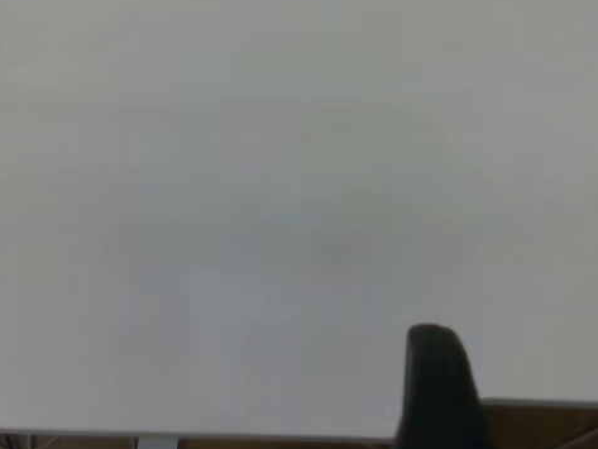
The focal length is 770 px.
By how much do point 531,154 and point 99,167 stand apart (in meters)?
0.290

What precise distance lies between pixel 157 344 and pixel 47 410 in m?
0.071

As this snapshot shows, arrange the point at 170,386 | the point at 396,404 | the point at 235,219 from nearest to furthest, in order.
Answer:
the point at 396,404 → the point at 170,386 → the point at 235,219

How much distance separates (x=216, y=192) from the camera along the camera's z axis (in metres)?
0.511

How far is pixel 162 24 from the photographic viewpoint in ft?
1.846

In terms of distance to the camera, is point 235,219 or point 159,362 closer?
point 159,362

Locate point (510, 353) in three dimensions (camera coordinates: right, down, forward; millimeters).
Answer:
(127, 78, 468)

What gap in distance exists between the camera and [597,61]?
0.547 m

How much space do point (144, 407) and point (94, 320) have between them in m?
0.063

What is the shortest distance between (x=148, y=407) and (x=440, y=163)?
0.242 metres

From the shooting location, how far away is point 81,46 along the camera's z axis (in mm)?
556

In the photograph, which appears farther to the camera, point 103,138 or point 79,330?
point 103,138

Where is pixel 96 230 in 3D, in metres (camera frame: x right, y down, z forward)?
(-0.130, 0.004, 0.502)

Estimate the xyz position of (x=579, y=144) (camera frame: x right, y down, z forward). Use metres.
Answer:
(0.189, -0.054, 0.522)

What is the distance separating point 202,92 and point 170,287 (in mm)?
143

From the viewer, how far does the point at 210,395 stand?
18.16 inches

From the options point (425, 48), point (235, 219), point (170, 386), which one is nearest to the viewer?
point (170, 386)

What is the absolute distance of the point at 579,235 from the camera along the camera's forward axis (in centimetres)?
49.7

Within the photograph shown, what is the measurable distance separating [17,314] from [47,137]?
0.405 feet

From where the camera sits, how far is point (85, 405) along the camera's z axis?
46.0 cm

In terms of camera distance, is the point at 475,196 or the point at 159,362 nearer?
the point at 159,362

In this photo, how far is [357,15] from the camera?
0.564 meters

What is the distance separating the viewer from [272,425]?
0.454 m
